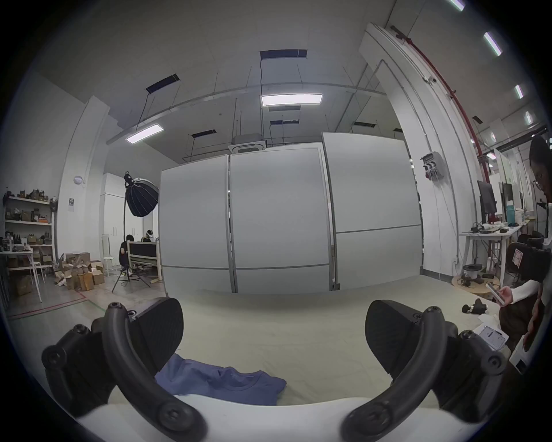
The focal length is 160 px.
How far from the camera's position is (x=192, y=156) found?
23.999 ft

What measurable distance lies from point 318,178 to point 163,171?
1.882 meters

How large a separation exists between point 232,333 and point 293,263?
3.253 feet

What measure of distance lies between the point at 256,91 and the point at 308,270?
4.034 meters

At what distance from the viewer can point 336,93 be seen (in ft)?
14.342

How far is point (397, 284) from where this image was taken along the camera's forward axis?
988 mm

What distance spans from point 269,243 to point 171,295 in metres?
1.409

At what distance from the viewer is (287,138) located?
726.4 centimetres

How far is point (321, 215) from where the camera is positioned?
5.117 feet

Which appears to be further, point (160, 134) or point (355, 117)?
point (160, 134)

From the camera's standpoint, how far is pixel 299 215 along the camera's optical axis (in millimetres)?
1575

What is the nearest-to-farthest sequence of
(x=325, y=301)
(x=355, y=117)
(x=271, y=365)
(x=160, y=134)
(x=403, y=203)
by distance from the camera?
(x=271, y=365) → (x=325, y=301) → (x=403, y=203) → (x=355, y=117) → (x=160, y=134)

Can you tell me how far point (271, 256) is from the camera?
5.146 ft

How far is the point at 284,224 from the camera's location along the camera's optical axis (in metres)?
1.579

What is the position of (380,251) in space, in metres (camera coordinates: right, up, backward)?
(1.098, -0.317, -1.480)

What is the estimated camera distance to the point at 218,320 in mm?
753

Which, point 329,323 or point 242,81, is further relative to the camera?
point 242,81

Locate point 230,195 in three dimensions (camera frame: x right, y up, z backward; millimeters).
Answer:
(-470, 272, -1637)

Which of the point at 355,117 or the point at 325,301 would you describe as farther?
the point at 355,117

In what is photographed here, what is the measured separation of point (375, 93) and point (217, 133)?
6.324m

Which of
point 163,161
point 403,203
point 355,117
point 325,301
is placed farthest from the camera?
point 163,161

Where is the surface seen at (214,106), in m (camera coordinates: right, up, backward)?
(-2.254, 4.170, -4.710)

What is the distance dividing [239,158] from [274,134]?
20.721 ft
